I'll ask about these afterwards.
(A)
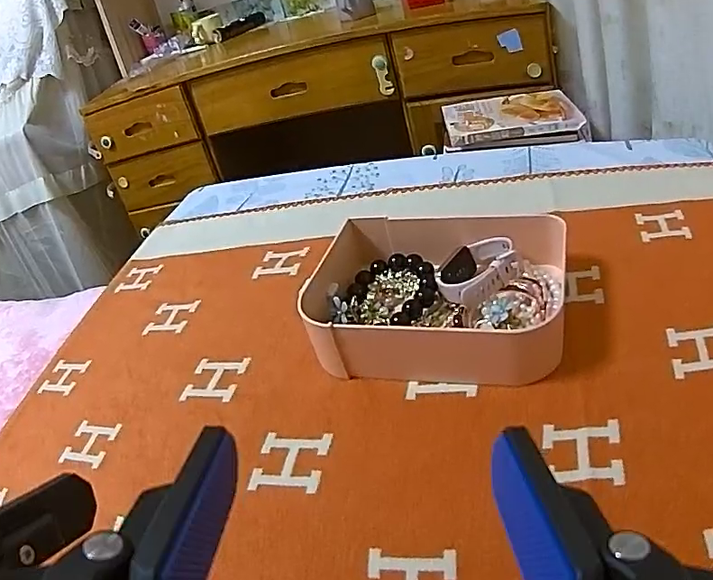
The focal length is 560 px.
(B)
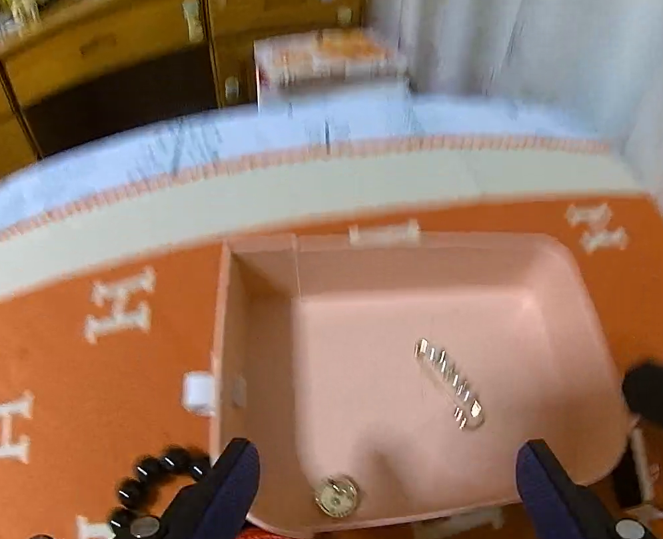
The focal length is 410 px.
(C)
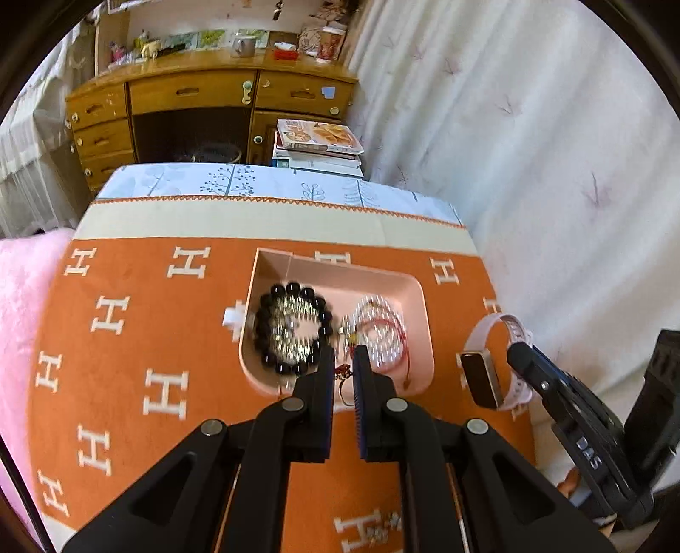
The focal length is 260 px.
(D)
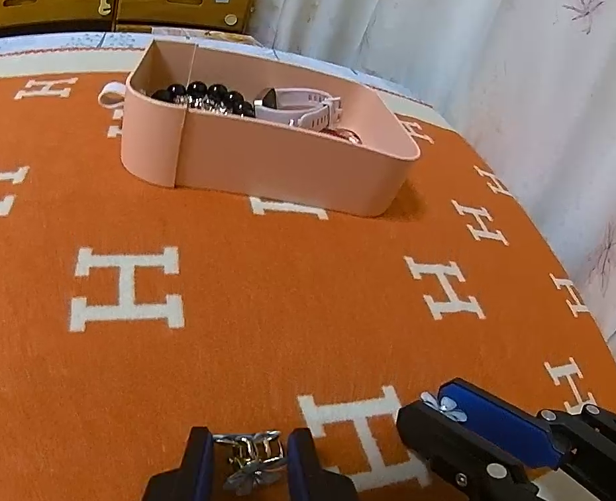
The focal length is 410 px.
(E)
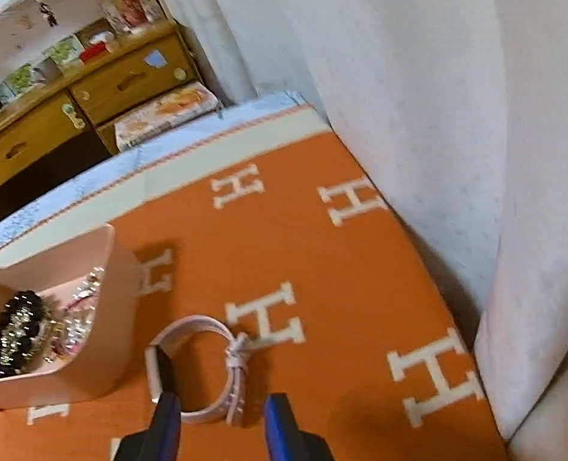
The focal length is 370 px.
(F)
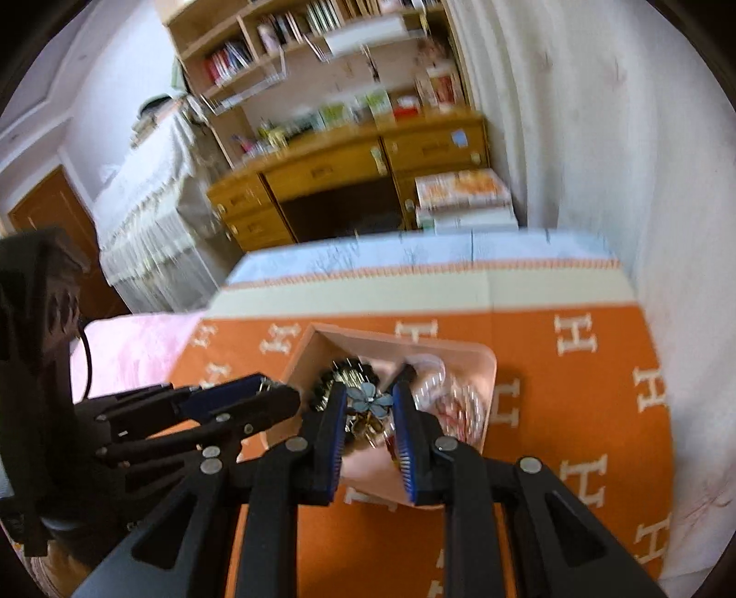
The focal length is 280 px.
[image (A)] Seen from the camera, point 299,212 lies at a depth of sixty centimetres.
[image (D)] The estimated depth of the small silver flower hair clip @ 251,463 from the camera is eleven centimetres.
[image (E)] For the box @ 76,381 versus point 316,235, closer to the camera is the box @ 76,381.
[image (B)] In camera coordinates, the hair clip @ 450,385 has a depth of twenty centimetres.
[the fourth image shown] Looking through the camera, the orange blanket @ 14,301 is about thirteen centimetres away.
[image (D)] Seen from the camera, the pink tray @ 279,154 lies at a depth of twenty-two centimetres.
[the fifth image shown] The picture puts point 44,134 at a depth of ninety-two centimetres.
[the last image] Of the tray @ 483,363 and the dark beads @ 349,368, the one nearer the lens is the tray.
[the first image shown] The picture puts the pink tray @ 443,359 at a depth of thirty-four centimetres.
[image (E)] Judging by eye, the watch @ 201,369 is twenty-one centimetres from the camera.
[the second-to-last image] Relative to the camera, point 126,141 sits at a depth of seventy-six centimetres.
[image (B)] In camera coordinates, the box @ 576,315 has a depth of eighteen centimetres.
